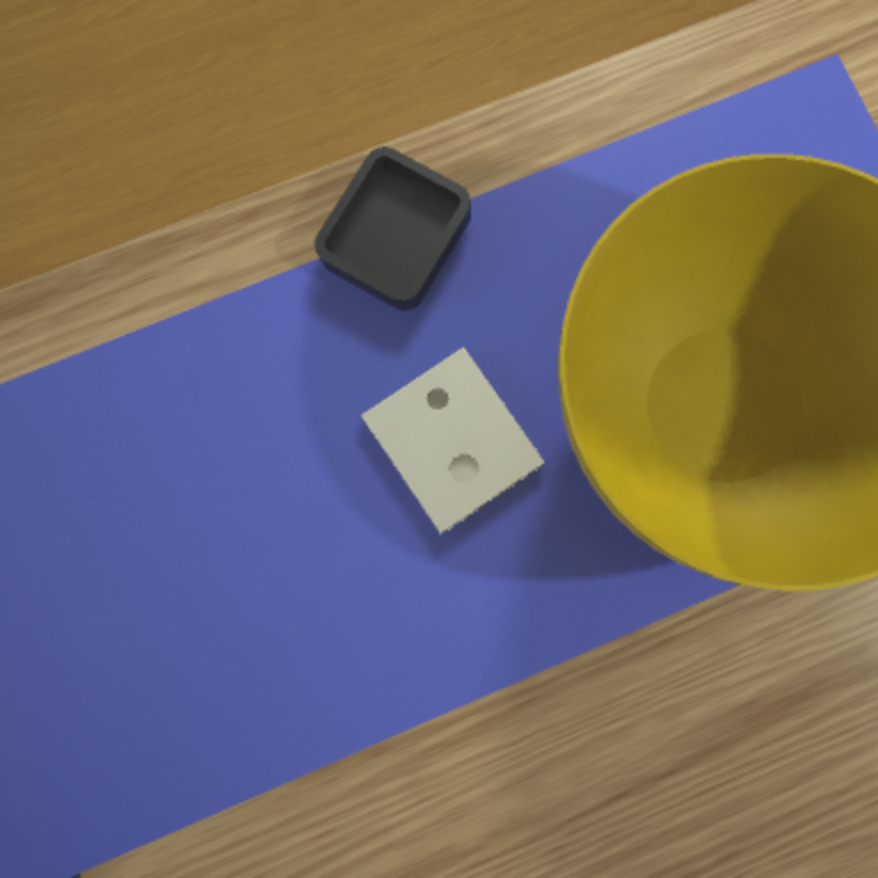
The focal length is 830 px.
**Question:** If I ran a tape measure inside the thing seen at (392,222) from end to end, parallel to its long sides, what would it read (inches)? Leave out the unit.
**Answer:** 2.6

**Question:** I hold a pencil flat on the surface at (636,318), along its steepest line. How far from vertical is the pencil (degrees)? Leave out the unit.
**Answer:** 48

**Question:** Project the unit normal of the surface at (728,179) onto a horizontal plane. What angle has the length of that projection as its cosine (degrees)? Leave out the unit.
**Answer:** 4

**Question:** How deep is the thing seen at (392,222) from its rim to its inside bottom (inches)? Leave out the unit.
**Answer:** 0.5

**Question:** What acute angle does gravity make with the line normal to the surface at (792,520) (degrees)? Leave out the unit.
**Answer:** 43

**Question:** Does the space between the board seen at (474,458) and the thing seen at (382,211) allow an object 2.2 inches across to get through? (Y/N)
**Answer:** N

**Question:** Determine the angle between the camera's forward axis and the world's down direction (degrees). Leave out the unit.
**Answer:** 10

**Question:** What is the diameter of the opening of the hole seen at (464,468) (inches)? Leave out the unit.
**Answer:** 0.6

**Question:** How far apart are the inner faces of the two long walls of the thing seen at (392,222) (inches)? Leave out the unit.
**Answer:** 2.2

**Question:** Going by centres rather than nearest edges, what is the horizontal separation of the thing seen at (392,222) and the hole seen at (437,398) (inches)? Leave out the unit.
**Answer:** 4.1

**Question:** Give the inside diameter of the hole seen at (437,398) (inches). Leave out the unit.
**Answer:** 0.5

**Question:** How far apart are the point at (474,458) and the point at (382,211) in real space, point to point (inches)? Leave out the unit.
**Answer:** 6.1

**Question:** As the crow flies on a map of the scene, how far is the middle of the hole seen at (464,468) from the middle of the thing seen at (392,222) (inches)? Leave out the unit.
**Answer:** 5.7

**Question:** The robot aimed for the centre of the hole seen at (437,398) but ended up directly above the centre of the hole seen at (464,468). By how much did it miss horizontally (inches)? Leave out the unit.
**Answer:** 1.6

